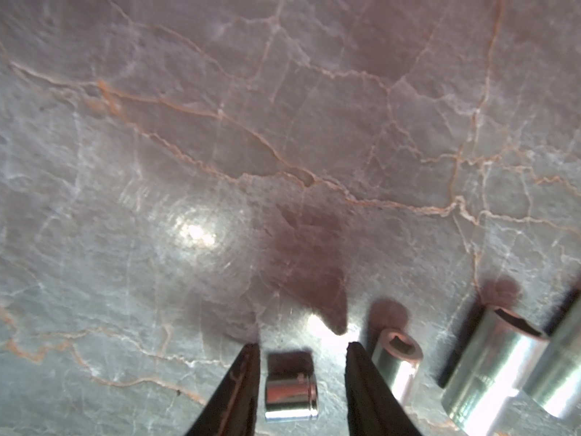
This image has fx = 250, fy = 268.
Between saying the long silver socket at pixel (506, 347) is on the photo's right and saying it is on the photo's left, which is accurate, the second or the first? Format: JSON

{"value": "the first"}

Putting the shorter socket at pixel (291, 392) and the long silver socket at pixel (506, 347) in a lunchbox without changing their sideways order in the image, on which side does the shorter socket at pixel (291, 392) end up: left or right? Format: JSON

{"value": "left"}

